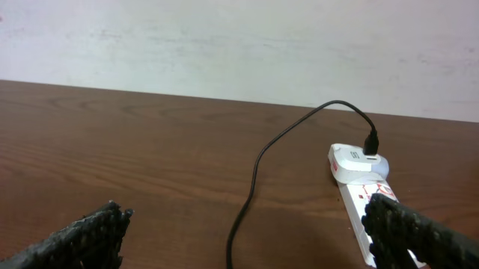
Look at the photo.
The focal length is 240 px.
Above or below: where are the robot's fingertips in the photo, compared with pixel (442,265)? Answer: The robot's fingertips appear above pixel (442,265) in the photo.
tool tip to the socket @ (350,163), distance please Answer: Distance from the claw tips to the socket @ (350,163) is estimated at 26.8 centimetres.
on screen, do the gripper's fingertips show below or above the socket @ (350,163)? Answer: The gripper's fingertips appear below the socket @ (350,163) in the image.
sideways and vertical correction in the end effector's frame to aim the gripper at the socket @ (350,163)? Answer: In the gripper's own frame, pointing the fingers straight at the socket @ (350,163) calls for a shift of 14.7 centimetres to the right and 9.6 centimetres down.
